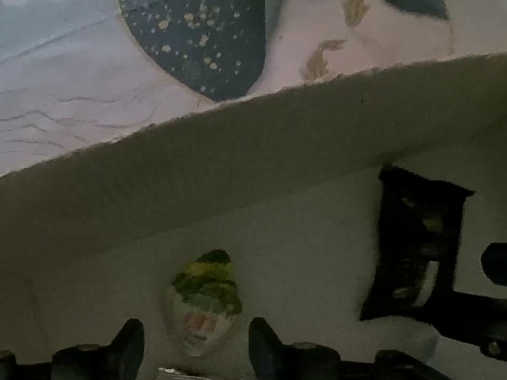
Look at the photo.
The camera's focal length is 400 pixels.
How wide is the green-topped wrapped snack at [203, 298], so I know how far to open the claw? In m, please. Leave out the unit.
0.04
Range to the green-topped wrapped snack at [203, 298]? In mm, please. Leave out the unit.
180
